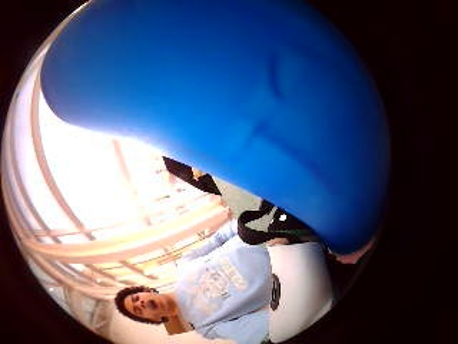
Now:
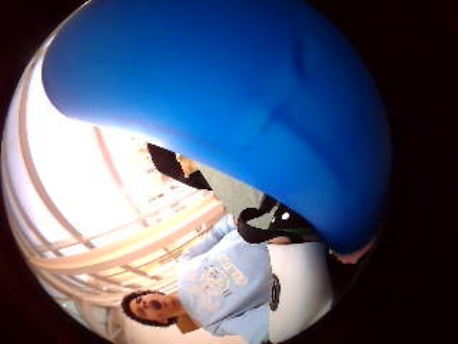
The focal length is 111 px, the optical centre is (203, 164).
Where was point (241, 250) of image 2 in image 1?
[242, 253]
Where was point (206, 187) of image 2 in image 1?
[214, 190]
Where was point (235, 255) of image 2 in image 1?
[236, 259]
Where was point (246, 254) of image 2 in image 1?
[247, 257]
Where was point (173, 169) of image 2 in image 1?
[184, 171]
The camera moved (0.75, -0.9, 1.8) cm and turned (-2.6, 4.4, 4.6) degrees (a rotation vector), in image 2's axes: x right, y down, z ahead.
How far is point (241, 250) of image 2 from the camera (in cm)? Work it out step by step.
Same point in image 1: (242, 253)
Lens distortion: too large to triangulate
Depth by eye ≈ 35.7 cm
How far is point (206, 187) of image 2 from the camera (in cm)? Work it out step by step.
Same point in image 1: (214, 190)
Lens distortion: small
With the camera's turn undone = (214, 190) rotated by (2.6, -4.4, -4.6) degrees = (207, 184)
Parallax in y = 184 - 187 = -3 px, too small to triangulate
Depth by eye ≈ 80.5 cm
